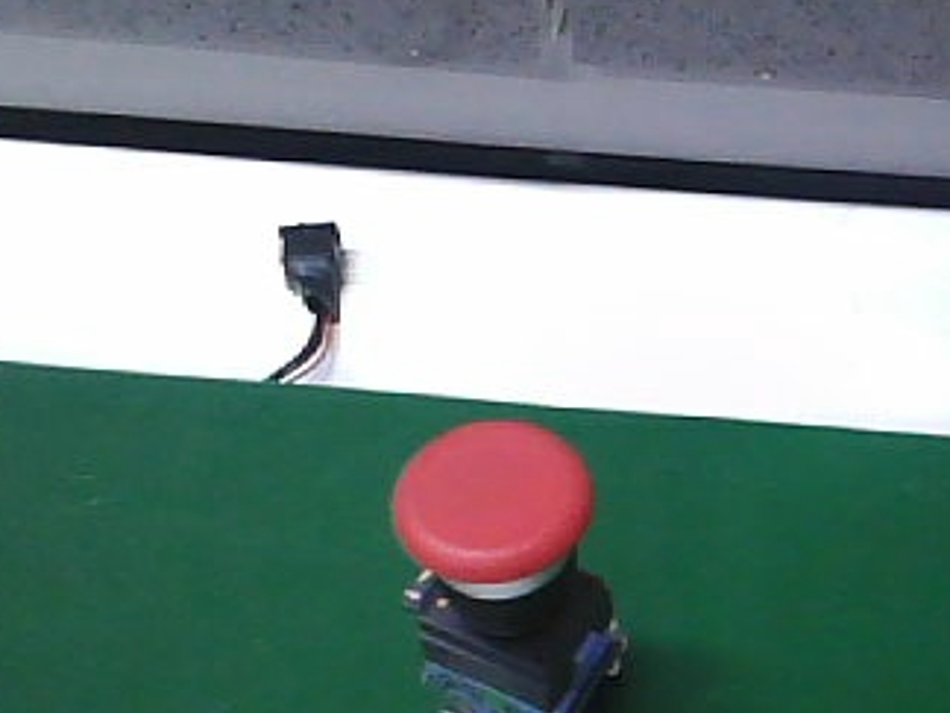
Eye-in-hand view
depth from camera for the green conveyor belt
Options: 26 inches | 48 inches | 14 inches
14 inches
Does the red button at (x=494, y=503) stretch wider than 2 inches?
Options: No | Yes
No
